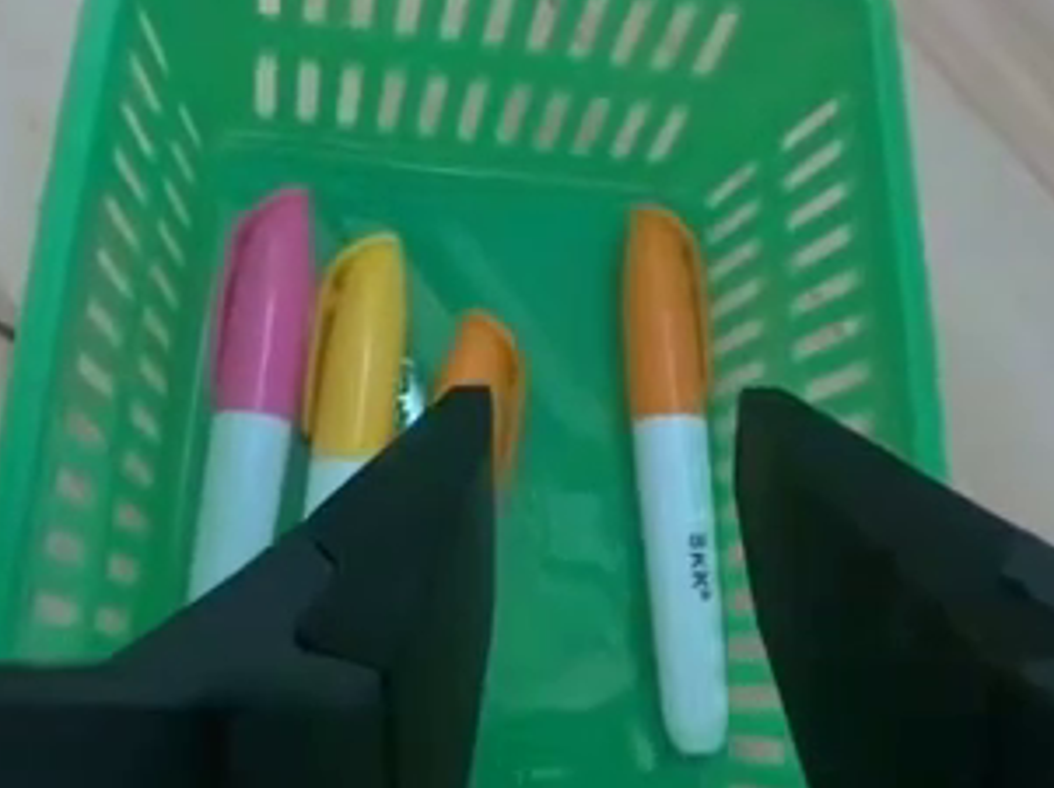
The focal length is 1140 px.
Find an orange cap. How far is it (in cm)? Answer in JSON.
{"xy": [663, 278], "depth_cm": 19.5}
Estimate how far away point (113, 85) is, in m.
0.147
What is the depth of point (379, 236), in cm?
19.0
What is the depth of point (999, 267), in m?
0.225
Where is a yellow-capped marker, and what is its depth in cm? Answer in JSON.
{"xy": [358, 295], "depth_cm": 18.1}
